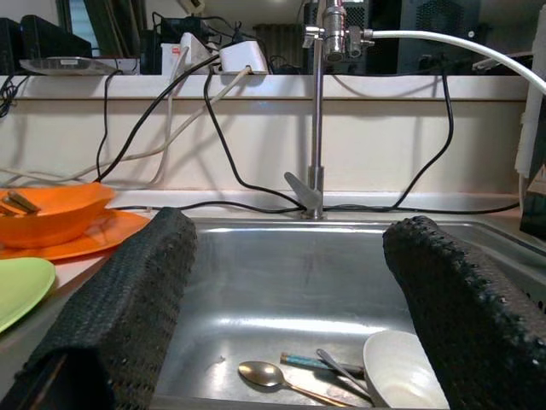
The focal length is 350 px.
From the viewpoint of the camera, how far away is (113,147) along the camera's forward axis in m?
0.61

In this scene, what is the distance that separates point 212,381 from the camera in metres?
0.47

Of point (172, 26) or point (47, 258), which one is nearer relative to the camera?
point (47, 258)

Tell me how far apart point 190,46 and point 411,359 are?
0.57 m

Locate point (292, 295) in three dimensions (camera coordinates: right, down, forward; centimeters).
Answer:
(3.0, 15.3, 55.3)

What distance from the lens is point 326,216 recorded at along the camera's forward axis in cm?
58.2

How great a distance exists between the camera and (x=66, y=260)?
39.5 cm

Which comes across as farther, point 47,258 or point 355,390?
point 355,390

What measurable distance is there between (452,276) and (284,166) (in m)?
0.56

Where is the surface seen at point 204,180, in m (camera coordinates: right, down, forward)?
(-0.128, -0.039, 0.633)

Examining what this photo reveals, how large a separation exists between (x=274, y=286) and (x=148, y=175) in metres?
0.31

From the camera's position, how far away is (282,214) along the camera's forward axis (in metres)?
0.60

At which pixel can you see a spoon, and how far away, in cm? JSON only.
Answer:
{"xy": [264, 373], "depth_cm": 47.5}

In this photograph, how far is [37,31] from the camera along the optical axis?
2.000 ft

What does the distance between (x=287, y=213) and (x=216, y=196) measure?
5.35 inches

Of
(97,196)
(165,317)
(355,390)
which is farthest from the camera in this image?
(97,196)

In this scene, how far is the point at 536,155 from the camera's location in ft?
1.55

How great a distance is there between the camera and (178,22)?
0.60 m
